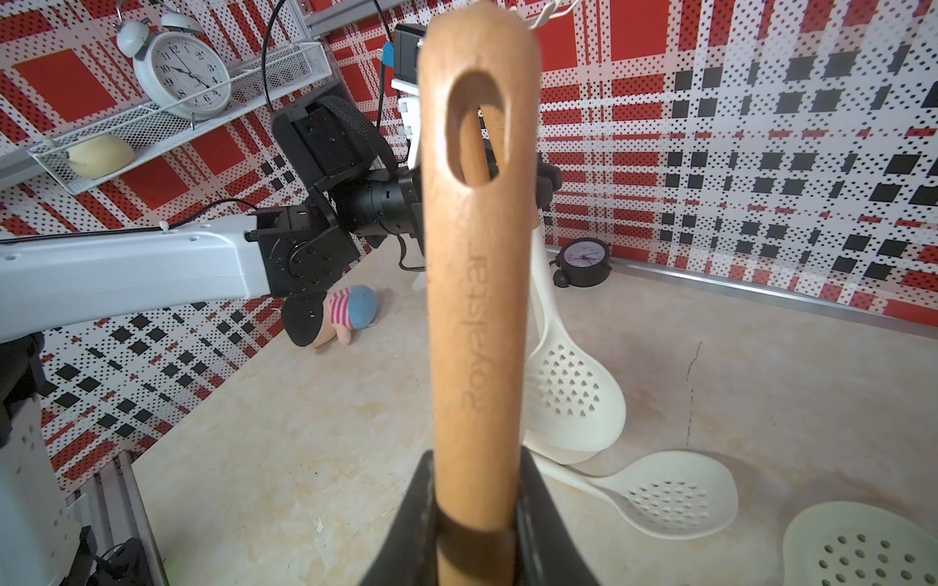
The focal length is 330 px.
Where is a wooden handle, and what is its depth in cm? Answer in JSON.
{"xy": [477, 218], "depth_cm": 5.4}
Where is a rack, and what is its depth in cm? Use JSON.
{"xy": [154, 131], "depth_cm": 51.1}
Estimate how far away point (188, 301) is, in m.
0.268
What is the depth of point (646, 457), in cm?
37.7
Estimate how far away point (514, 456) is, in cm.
6.8
